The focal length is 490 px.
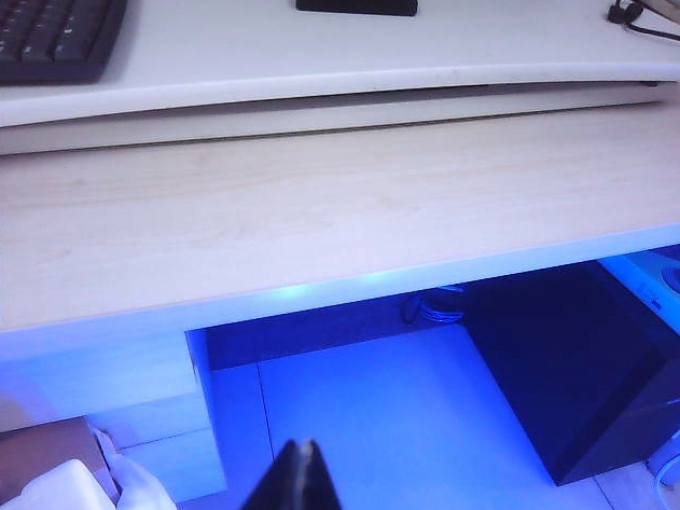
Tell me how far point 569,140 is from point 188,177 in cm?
32.0

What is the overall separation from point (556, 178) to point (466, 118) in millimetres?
100

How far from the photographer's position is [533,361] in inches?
37.85

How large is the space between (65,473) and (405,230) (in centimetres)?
39.3

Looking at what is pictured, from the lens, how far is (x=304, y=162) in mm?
377

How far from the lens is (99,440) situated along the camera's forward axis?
544mm

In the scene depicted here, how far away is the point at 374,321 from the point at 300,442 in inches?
14.25

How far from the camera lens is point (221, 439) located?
99.0 cm

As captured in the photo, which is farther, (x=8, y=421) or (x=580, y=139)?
(x=8, y=421)

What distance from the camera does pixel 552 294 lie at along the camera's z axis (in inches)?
34.43

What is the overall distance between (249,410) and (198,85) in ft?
2.749

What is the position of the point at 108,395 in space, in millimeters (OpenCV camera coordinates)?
(-240, 146, 514)

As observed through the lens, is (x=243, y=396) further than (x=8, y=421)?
Yes

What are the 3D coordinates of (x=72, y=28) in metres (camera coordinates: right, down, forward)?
(-0.183, -0.155, 0.339)

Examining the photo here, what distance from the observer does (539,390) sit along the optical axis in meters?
0.960

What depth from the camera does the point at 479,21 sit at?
0.462 m

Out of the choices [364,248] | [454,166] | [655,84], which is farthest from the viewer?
[655,84]

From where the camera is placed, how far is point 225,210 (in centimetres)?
33.1

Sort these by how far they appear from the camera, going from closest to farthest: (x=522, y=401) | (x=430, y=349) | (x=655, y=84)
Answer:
(x=655, y=84) → (x=522, y=401) → (x=430, y=349)

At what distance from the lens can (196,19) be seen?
1.354 feet

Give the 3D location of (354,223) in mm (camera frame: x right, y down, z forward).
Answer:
(10, -21, 331)

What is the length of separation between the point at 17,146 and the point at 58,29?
0.084 metres

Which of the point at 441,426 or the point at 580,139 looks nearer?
the point at 580,139
